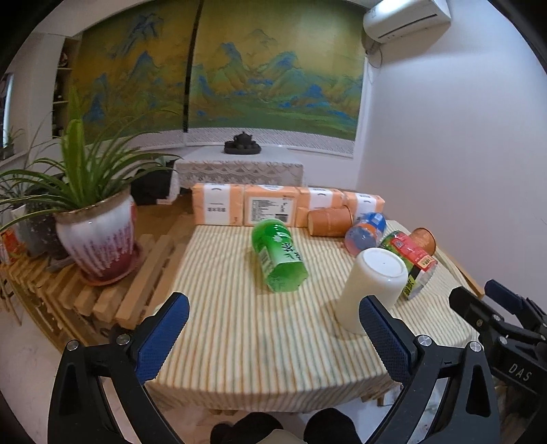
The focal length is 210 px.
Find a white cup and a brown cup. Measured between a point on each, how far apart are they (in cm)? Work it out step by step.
White cup: pixel (378, 273), depth ≈ 20.6 cm
Brown cup: pixel (329, 222), depth ≈ 42.7 cm
Difference across the image ≈ 6.5 cm
Depth difference = 42.7 − 20.6 = 22.1 cm
Total distance = √(difference across the image² + depth difference²) = √(6.5² + 22.1²) = 23.0 cm
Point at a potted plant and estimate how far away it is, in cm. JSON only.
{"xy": [97, 173], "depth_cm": 24.3}
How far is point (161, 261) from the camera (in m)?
0.372
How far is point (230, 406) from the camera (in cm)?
18.2
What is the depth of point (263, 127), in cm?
160.9
